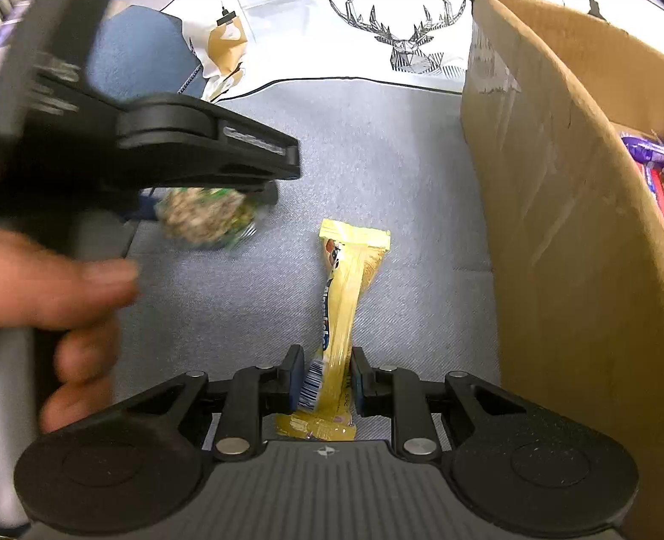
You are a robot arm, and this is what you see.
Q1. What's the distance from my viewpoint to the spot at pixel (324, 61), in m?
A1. 0.336 m.

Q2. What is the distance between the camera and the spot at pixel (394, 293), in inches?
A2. 7.6 in.

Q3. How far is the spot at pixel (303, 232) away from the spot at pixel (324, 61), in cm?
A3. 26.2 cm.

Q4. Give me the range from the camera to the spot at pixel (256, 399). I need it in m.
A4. 0.075 m.

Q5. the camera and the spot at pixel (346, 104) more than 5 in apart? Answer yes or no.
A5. Yes.

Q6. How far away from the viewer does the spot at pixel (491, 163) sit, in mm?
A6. 180 mm.

